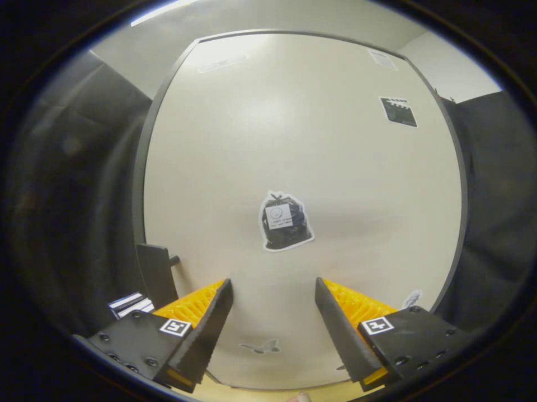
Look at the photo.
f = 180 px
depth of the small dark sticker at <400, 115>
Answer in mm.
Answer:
156
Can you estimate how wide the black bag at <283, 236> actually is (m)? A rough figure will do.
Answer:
0.04
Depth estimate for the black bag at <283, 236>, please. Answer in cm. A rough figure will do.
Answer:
16
